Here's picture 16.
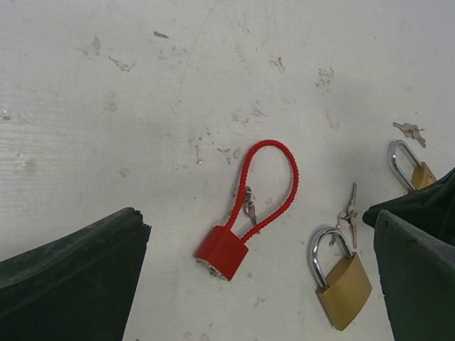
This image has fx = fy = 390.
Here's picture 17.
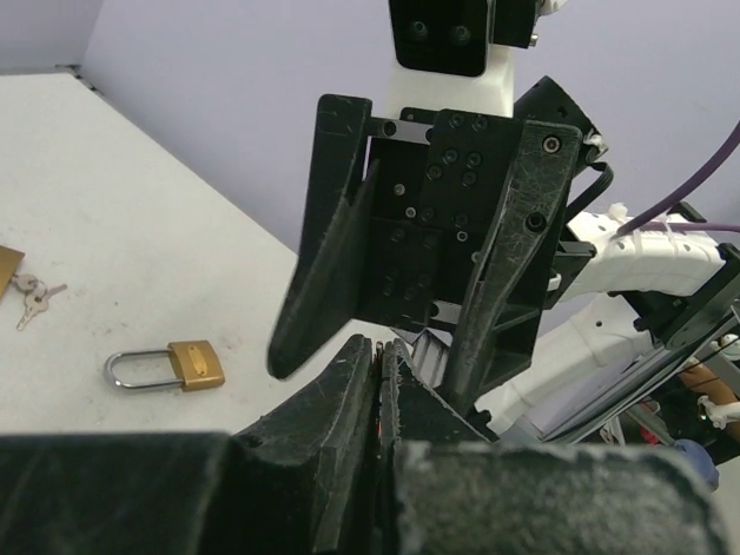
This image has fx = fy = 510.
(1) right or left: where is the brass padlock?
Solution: left
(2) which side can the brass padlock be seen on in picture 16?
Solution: right
